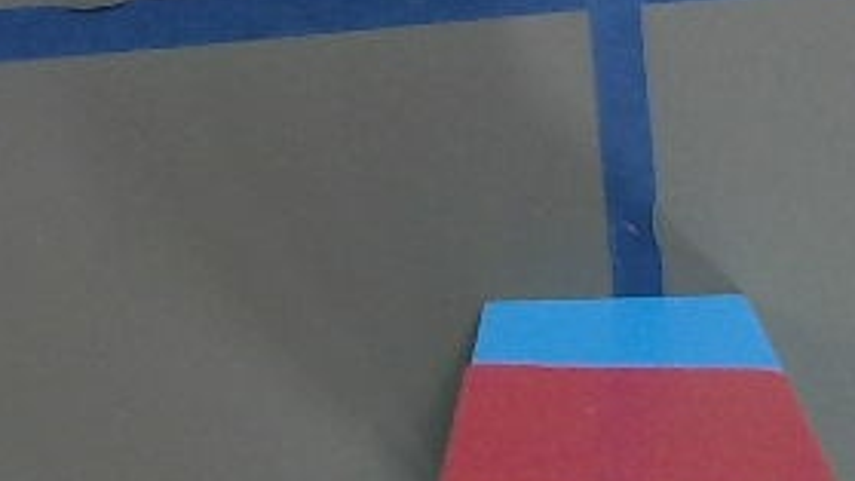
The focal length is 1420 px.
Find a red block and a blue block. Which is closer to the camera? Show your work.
Red block: at (638, 442), depth ≈ 20.1 cm
Blue block: at (632, 338), depth ≈ 24.5 cm
Comparison: 20.1 < 24.5
Closer: red block
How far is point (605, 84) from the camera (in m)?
0.27
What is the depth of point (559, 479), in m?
0.19
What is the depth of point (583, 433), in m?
0.20
